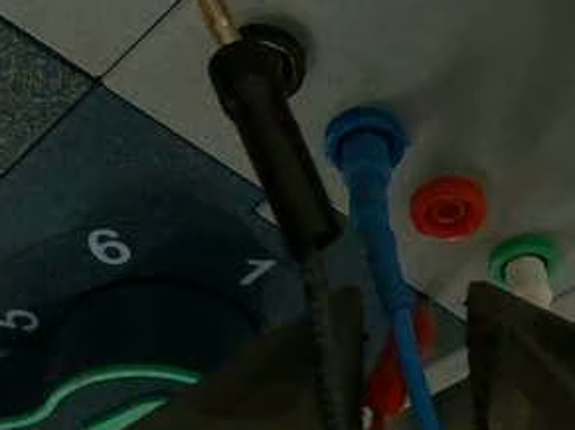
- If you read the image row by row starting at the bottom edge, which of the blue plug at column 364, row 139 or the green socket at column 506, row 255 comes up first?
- the green socket
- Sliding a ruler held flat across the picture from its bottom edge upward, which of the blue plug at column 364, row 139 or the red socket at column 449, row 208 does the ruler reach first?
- the red socket
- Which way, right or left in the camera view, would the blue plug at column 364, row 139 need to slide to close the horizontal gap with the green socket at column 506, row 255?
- right
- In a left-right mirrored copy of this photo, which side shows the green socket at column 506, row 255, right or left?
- left
